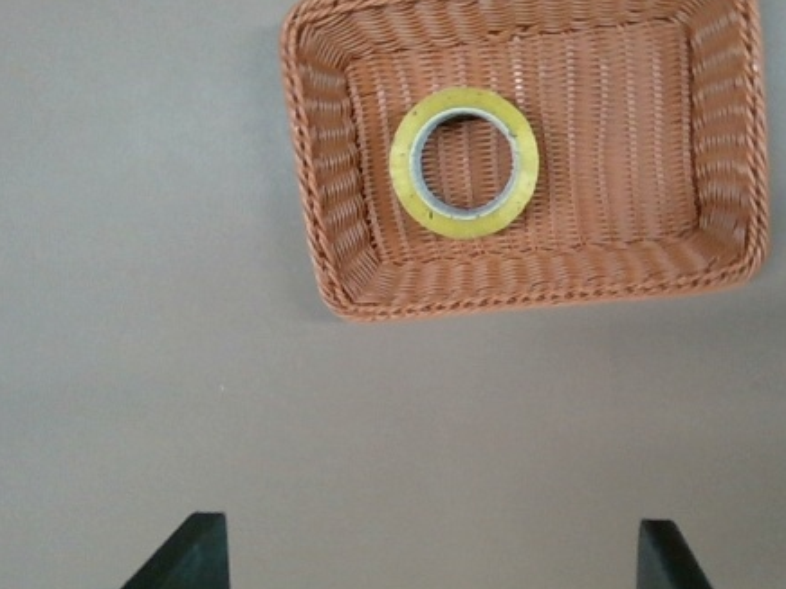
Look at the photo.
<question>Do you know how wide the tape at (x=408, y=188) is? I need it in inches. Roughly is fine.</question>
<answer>It measures about 4 inches.</answer>
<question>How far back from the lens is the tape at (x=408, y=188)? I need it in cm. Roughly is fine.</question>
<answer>I'd estimate 53 centimeters.</answer>
